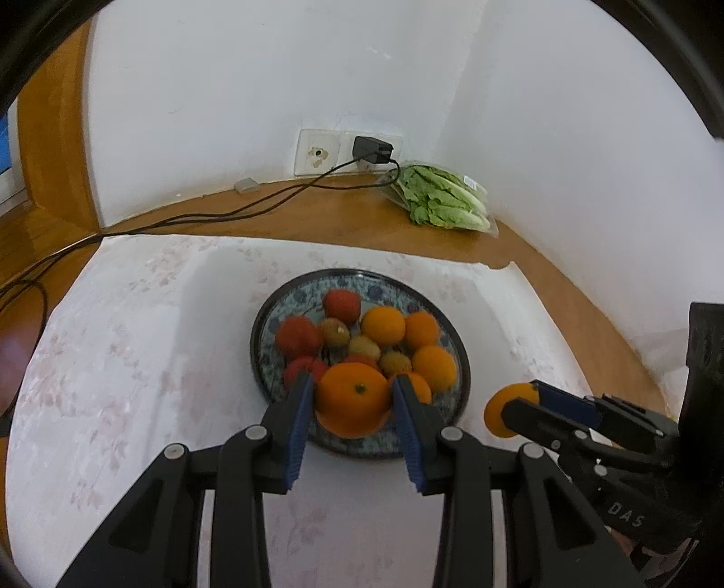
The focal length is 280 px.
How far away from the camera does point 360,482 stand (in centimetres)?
15.4

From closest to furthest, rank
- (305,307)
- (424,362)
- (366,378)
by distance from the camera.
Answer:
(366,378), (424,362), (305,307)

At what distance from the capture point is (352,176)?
1.686ft

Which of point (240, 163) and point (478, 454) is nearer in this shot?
point (478, 454)

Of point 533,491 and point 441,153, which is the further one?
point 441,153

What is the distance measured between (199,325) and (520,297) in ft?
1.290

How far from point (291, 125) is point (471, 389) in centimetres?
44.6

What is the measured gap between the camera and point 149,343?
0.582ft

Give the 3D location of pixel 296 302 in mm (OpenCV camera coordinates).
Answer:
(-46, -5, 232)

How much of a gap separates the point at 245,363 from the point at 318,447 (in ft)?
0.278

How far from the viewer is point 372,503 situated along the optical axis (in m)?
0.145

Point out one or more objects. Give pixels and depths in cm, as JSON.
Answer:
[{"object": "black charger", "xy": [371, 151], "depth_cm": 44.1}, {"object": "blue patterned plate", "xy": [271, 311], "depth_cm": 21.2}]

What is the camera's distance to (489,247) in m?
0.451

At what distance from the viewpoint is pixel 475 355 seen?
25.2 centimetres

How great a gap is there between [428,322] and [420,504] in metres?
0.142

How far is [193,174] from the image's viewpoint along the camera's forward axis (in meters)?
0.325

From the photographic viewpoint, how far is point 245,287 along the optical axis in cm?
24.7

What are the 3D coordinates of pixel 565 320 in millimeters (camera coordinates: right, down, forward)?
(366, 18, 366)
